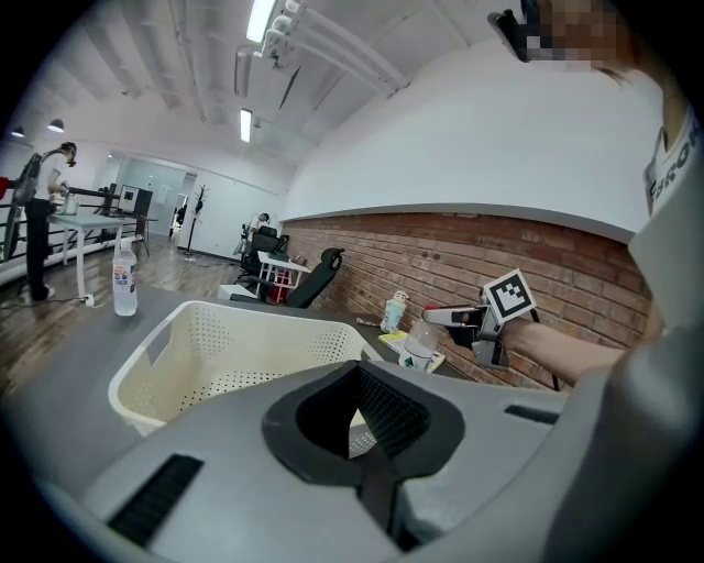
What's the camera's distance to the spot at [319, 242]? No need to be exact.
About 199 centimeters.
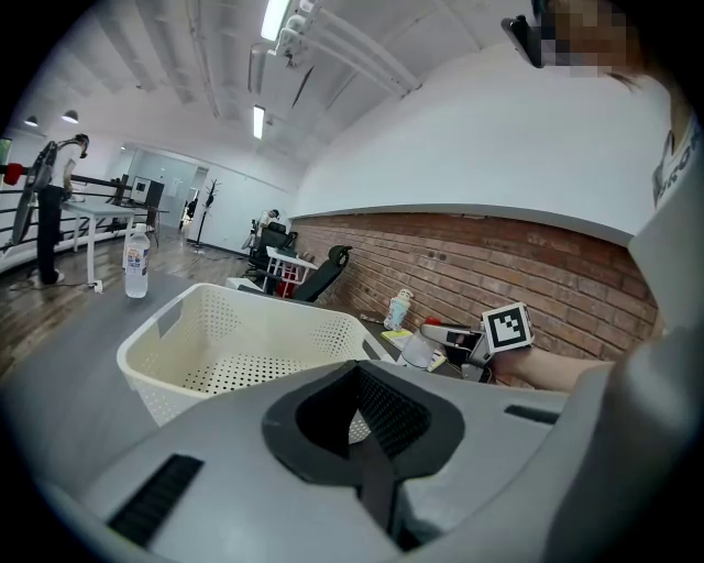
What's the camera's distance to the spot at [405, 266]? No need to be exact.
About 98 centimeters.
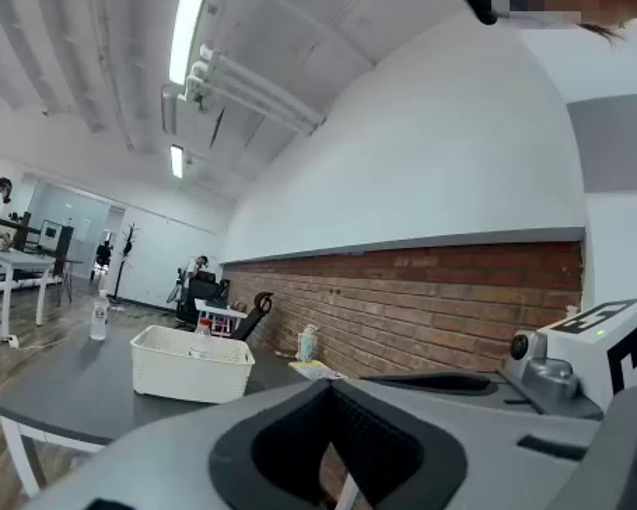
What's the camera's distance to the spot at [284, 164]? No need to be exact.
About 257 centimeters.
